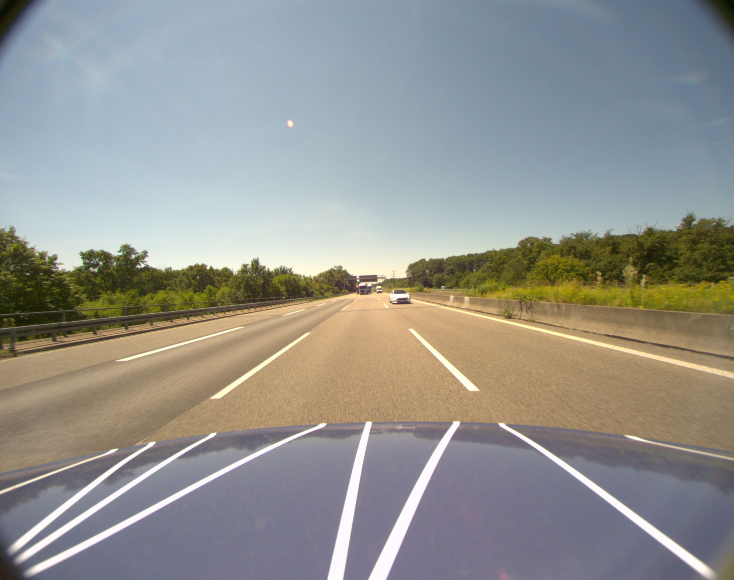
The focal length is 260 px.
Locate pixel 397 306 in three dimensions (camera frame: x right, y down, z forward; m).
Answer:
(2.62, 1.45, 22.56)

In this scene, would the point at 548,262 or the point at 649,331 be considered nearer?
the point at 649,331

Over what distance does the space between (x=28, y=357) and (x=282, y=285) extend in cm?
4194

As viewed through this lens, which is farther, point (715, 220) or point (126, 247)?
point (126, 247)

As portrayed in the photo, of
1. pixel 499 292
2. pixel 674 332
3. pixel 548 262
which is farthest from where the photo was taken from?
pixel 548 262

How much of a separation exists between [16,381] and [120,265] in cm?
9867

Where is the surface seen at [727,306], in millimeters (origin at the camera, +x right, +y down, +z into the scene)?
(6852, 315, 4878)

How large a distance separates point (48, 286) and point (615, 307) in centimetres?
2244

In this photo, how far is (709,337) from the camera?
197 inches

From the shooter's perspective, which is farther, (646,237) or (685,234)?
(646,237)

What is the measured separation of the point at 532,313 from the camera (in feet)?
33.6

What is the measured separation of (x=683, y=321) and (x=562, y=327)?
317 centimetres

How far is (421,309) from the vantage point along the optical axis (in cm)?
1871

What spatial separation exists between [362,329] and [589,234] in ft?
297

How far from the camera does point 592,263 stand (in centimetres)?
5095

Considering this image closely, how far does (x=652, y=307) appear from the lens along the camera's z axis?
22.0 ft

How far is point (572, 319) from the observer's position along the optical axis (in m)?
8.24

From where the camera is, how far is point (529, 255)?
78127 mm

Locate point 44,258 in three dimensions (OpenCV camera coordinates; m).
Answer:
(-15.70, -1.50, 12.75)

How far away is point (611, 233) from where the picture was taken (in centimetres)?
6974

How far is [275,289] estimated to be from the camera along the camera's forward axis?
145 feet

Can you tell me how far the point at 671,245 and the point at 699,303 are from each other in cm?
8396

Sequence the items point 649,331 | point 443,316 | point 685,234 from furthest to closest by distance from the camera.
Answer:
point 685,234
point 443,316
point 649,331
